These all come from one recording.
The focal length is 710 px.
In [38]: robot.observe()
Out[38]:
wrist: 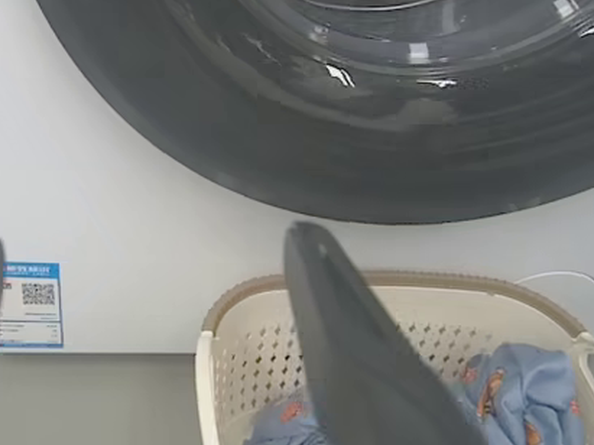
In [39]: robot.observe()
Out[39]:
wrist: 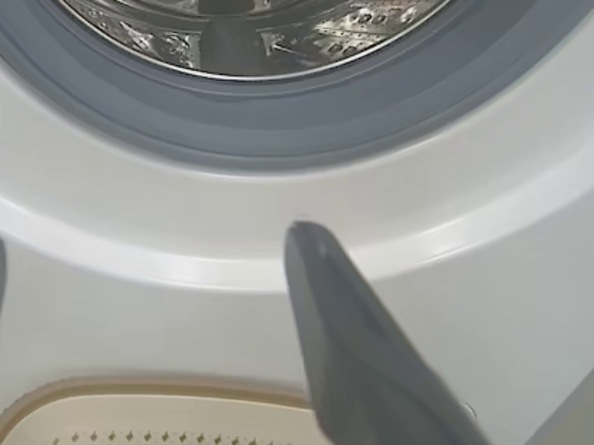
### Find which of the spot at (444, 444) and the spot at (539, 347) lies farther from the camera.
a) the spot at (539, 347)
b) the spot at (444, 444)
a

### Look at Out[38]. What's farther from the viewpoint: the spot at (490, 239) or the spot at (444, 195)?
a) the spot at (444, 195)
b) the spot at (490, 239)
b

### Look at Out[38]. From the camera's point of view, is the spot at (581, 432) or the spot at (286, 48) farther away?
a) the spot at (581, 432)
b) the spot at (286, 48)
a

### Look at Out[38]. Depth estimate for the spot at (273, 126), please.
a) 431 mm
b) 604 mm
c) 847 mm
a

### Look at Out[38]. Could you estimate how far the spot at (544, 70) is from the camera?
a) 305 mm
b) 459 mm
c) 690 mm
b

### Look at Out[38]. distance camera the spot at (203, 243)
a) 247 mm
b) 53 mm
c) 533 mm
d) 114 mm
c

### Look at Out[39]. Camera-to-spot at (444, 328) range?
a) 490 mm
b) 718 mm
a

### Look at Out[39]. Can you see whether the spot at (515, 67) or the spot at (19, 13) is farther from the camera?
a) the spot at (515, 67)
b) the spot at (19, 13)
a

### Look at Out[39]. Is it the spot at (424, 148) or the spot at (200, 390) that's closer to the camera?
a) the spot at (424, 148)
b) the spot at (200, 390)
a

